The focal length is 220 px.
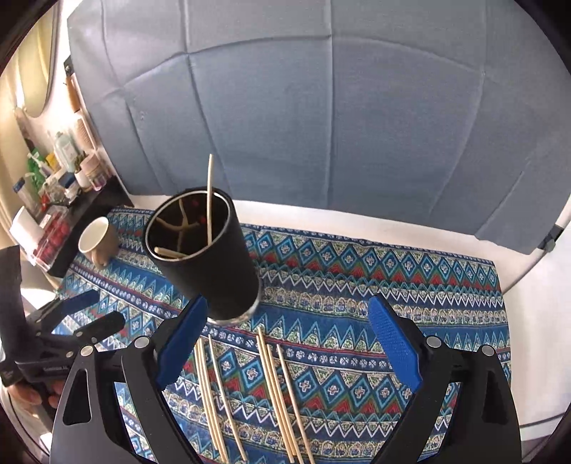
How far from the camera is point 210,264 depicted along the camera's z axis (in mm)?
198

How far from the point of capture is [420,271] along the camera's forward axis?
321mm

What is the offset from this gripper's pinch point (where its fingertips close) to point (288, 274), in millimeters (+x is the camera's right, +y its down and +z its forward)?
(5, 22, 216)

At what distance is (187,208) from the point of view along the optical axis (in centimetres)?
24.8

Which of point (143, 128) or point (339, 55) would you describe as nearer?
point (339, 55)

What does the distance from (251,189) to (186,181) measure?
0.518ft

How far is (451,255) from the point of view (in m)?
0.332

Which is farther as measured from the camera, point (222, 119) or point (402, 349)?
point (222, 119)

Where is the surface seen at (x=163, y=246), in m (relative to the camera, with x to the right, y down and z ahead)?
(-0.141, 0.010, 0.228)

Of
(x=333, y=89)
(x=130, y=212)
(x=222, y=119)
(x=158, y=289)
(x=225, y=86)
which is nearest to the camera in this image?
(x=333, y=89)

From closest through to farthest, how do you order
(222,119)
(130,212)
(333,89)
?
(333,89) < (222,119) < (130,212)

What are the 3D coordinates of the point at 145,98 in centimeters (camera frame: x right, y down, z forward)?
(-26.2, -26.2, 28.9)

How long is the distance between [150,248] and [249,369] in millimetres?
199

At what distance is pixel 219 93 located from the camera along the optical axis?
27.0 centimetres

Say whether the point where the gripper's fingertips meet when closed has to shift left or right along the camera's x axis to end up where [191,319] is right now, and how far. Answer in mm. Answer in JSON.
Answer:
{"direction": "left", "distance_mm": 44}

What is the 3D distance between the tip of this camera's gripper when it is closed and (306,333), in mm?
185

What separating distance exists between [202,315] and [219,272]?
0.113m

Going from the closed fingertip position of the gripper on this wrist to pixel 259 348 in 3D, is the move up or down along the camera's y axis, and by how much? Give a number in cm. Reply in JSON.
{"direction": "down", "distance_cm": 11.4}

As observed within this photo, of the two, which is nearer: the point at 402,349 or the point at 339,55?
the point at 402,349

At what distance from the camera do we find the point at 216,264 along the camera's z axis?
20.3 cm

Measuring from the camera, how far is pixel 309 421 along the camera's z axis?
8.01 inches

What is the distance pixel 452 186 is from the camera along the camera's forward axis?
0.285m

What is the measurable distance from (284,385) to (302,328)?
0.282ft

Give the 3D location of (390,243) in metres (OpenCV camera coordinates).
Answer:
(0.193, 0.011, 0.368)

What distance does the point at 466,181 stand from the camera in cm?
26.6

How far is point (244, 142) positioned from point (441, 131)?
0.311m

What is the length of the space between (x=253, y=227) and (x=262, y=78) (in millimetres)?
263
